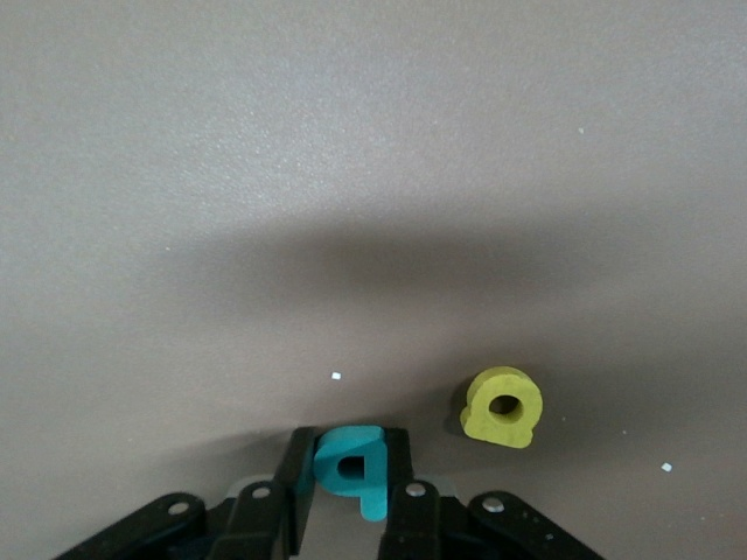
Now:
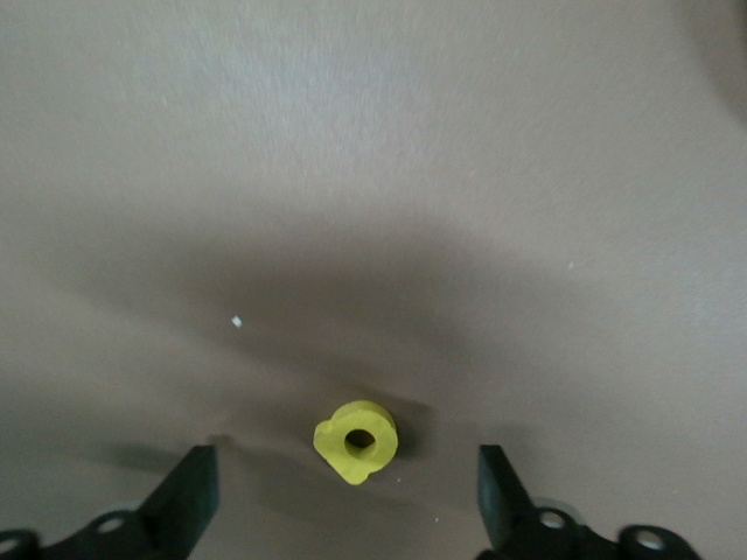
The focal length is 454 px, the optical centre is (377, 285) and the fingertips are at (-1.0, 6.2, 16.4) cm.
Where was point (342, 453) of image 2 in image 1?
[495, 426]
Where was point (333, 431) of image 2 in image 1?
[475, 412]
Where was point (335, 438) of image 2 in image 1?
[480, 417]
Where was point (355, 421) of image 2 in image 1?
[488, 392]
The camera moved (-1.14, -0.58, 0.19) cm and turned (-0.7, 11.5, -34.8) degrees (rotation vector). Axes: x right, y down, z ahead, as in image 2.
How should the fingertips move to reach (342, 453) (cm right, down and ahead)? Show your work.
Same point in image 1: (495, 426)
Lens distortion: small
With the camera's turn undone = (495, 426) rotated by (0.7, -11.5, 34.8) degrees = (309, 433)
Shift in x = 309 - 342 = -33 px
Pixels from centre = 309 - 377 = -68 px
Depth = (focal length * move right - pixels from centre * move ahead) / shift = (454 * (-1.14) - (-68) * 0.19) / (-33) = (-517.56 - (-12.92)) / (-33) = -504.64 / (-33) = 15.3 cm
Right of the camera = (x - centre x) * depth / focal length = (342 - 377) * 15.3 / 454 = -1.2 cm
Down from the camera = (y - centre y) * depth / focal length = (453 - 285) * 15.3 / 454 = 5.7 cm
From the fingertips = (right, down, depth) - fingertips = (-1.2, 5.7, 15.3) - (-1.0, 6.2, 16.4) = (-0.2, -0.5, -1.1) cm
Is that point where the fingertips would close? yes
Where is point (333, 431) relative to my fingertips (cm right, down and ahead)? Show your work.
Same point in image 1: (475, 412)
Lens distortion: small
With the camera's turn undone = (475, 412) rotated by (0.7, -11.5, 34.8) degrees = (301, 412)
Shift in x = 301 - 333 = -32 px
Pixels from centre = 301 - 377 = -76 px
Depth = (focal length * move right - pixels from centre * move ahead) / shift = (454 * (-1.14) - (-76) * 0.19) / (-32) = (-517.56 - (-14.44)) / (-32) = -503.12 / (-32) = 15.7 cm
Right of the camera = (x - centre x) * depth / focal length = (333 - 377) * 15.7 / 454 = -1.5 cm
Down from the camera = (y - centre y) * depth / focal length = (431 - 285) * 15.7 / 454 = 5.0 cm
From the fingertips = (right, down, depth) - fingertips = (-1.5, 5.0, 15.7) - (-1.0, 6.2, 16.4) = (-0.5, -1.2, -0.7) cm
Is that point where the fingertips would close? maybe
